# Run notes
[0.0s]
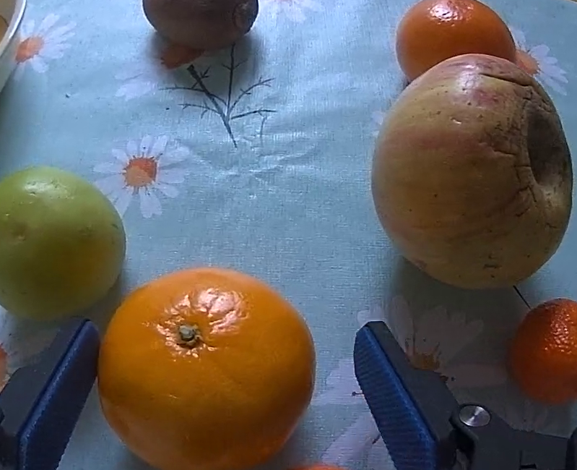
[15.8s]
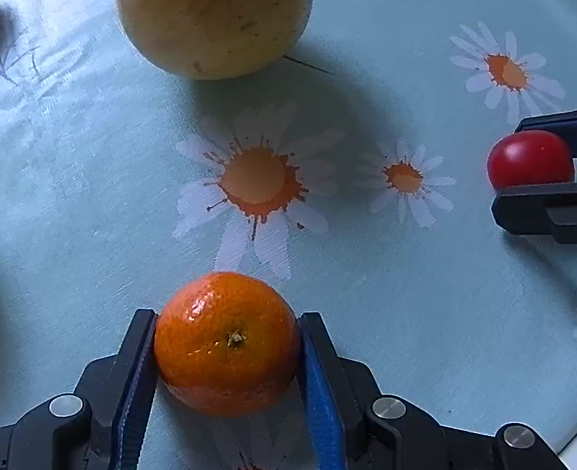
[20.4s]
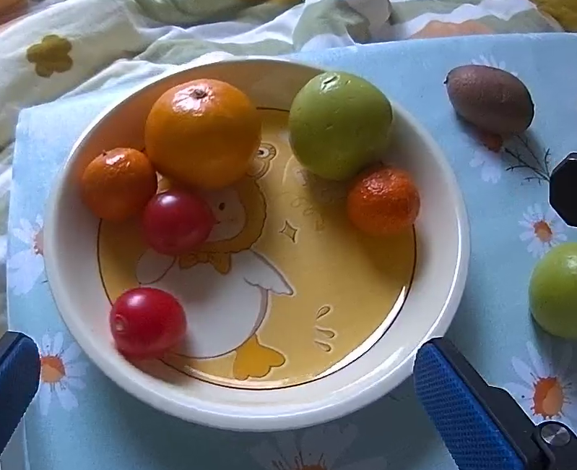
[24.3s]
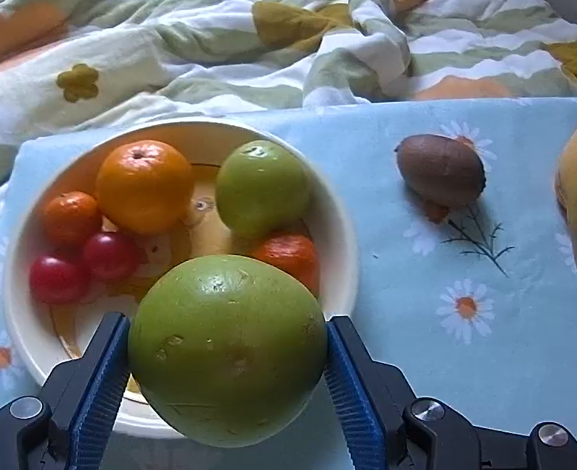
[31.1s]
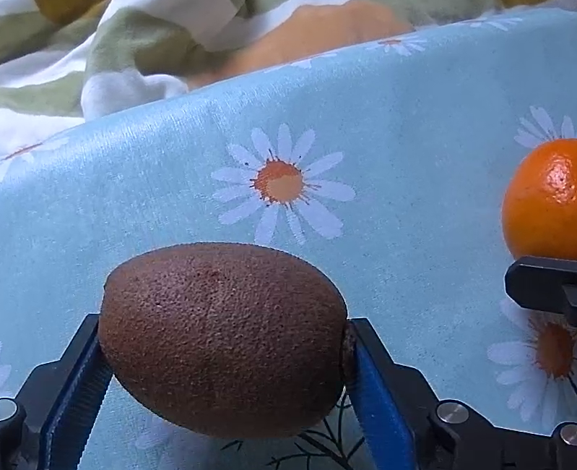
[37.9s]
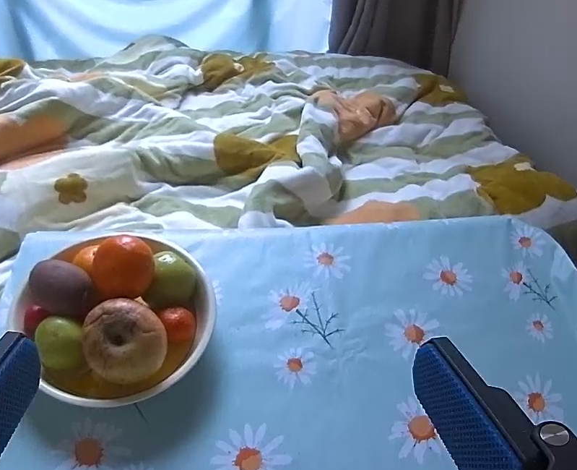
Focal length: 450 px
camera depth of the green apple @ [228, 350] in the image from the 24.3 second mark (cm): 9.3
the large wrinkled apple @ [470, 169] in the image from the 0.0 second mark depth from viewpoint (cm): 10.4
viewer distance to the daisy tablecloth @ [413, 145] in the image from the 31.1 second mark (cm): 18.3
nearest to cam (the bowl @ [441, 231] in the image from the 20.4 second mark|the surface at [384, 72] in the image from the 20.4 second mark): bowl @ [441, 231] in the image from the 20.4 second mark
